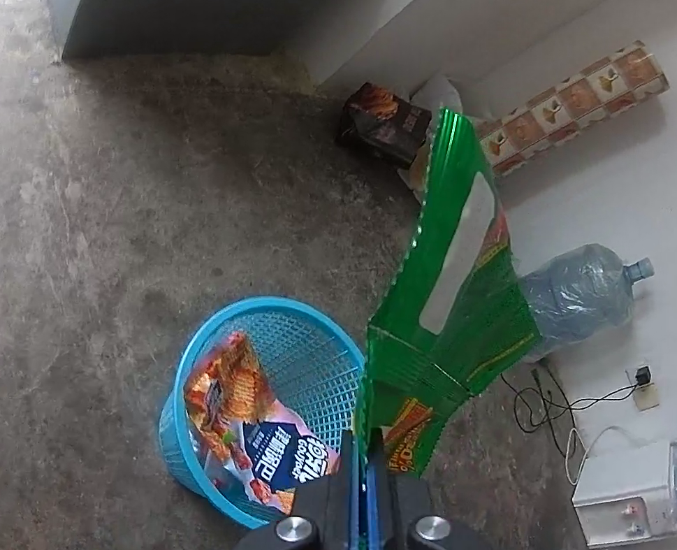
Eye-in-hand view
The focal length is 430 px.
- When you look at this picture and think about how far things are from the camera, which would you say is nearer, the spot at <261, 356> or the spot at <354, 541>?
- Looks like the spot at <354, 541>.
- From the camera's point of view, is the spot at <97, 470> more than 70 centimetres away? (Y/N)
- N
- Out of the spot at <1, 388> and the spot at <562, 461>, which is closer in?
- That would be the spot at <1, 388>.
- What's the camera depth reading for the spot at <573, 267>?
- Depth: 111.5 centimetres.
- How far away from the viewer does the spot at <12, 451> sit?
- About 37.9 centimetres.
